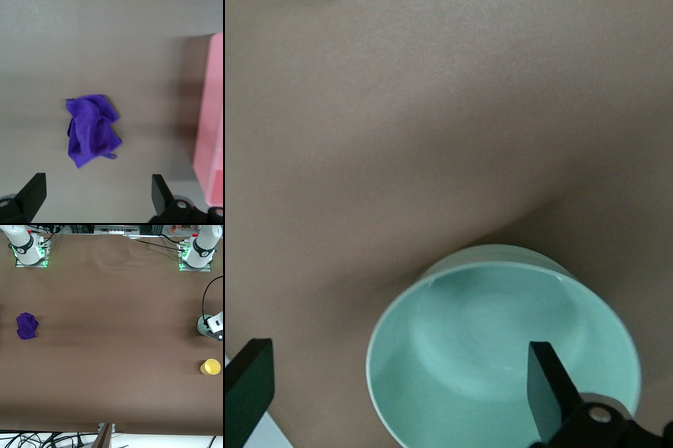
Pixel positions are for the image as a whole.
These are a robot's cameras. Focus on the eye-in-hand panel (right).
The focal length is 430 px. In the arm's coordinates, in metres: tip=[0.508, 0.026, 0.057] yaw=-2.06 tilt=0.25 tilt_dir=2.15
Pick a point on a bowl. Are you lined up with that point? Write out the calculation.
Bowl: pixel (505, 354)
Going straight down, the gripper lands at: (424, 270)
Error right in the picture ≈ 0.043 m
Error up in the picture ≈ -0.046 m
Picture right, in the arm's axes = (cos(yaw), sin(yaw)) = (cos(-2.06), sin(-2.06)) = (-0.470, -0.883)
Picture up, in the arm's axes = (-sin(yaw), cos(yaw)) = (0.883, -0.470)
Move = error right × picture right + error up × picture up = 0.043 × (-0.470, -0.883) + (-0.046) × (0.883, -0.470) = (-0.061, -0.016) m
Target = tip + move = (0.508, 0.026) + (-0.061, -0.016) = (0.447, 0.010) m
Length of the move = √((-0.061)² + (-0.016)²) = 0.063 m
Lined up (within 0.02 m)? 0.063 ≥ 0.02, so no
